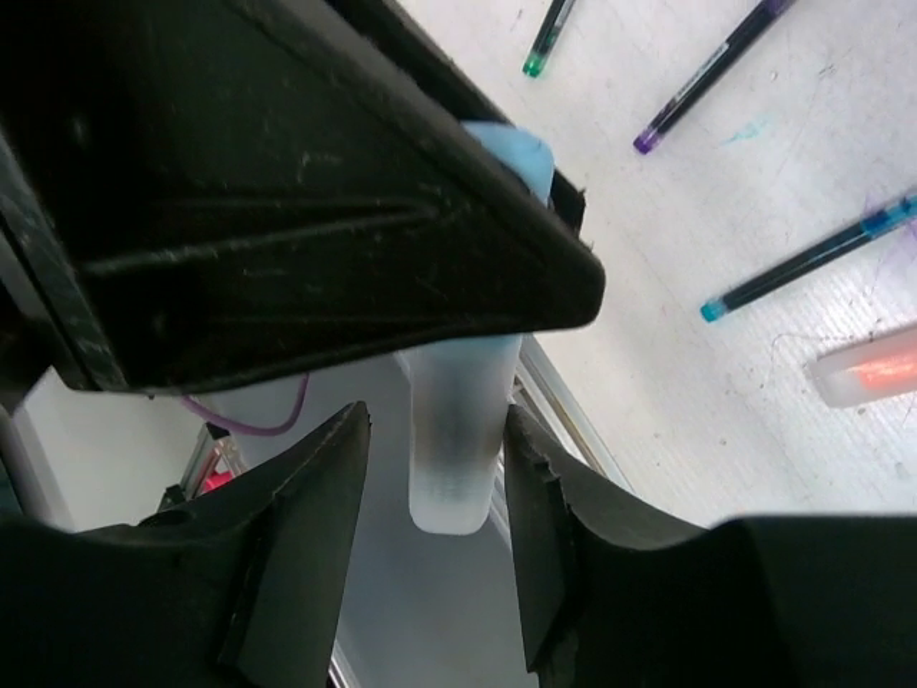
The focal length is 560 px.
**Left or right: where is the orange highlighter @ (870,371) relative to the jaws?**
right

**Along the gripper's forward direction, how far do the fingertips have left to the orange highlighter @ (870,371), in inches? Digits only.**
2.3

